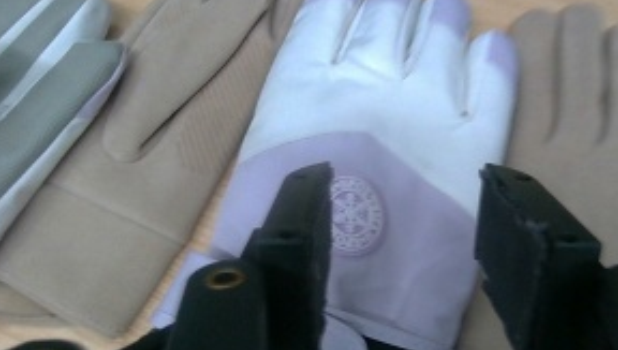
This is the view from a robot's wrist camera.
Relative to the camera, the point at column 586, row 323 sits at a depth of 3 inches.
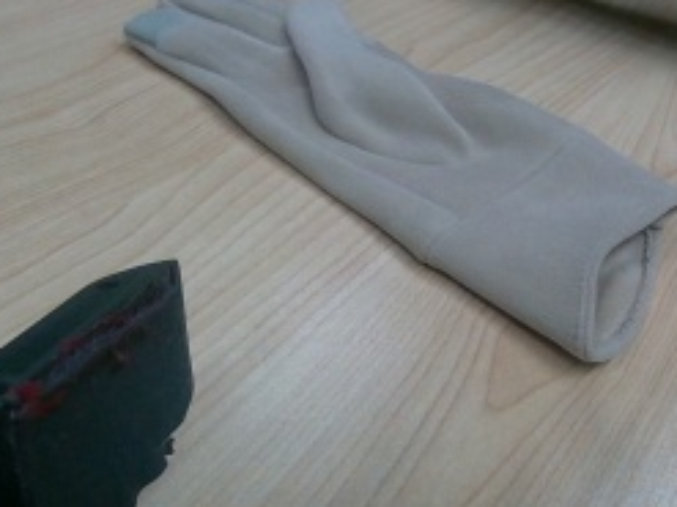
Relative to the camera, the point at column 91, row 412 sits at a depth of 3 inches.
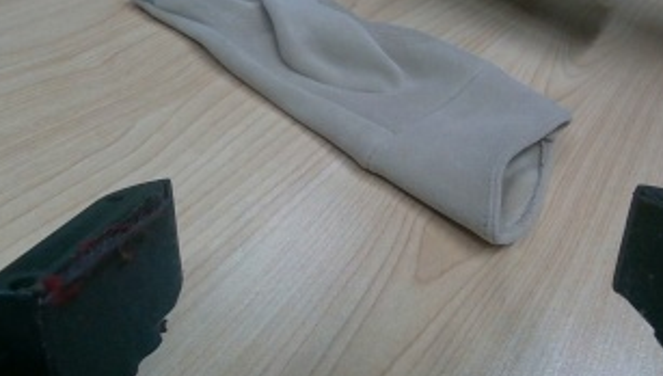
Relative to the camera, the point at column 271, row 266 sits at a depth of 6 inches.
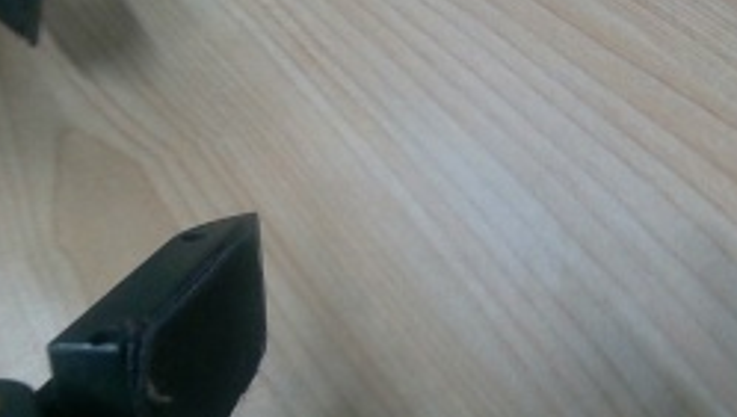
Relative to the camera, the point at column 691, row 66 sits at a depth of 6 inches.
